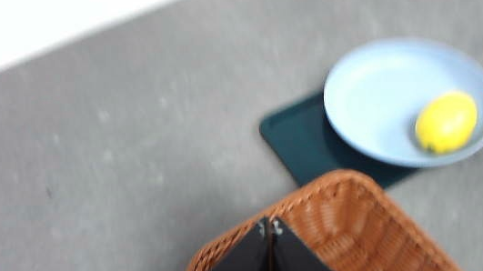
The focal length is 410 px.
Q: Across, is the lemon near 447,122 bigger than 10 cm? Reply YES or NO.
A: NO.
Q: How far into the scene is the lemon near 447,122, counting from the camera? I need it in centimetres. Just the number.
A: 44.7
